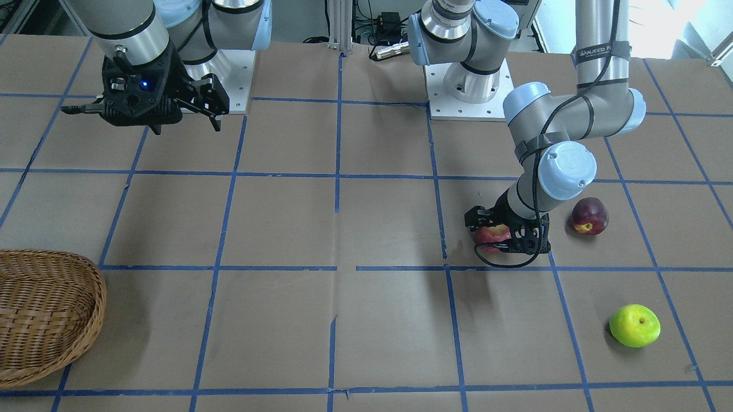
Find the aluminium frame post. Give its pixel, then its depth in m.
(340, 11), 1.090 m
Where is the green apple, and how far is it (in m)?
(633, 325), 0.758 m
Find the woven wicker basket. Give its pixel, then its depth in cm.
(52, 304), 77.0 cm
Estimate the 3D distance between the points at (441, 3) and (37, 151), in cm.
99.9
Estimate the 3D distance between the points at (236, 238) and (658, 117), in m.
1.175
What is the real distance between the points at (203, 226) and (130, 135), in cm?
33.5
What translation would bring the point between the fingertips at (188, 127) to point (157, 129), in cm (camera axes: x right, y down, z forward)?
-4.3, 0.6, -1.2
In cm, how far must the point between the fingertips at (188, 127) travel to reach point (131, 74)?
17.7
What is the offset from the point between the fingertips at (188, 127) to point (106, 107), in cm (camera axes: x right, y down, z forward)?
-1.4, 1.4, -17.6
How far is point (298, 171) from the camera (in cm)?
97.2
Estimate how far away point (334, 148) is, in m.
1.013
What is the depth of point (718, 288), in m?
0.870
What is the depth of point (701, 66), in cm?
122.6
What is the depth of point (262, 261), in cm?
85.5
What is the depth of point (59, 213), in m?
0.889
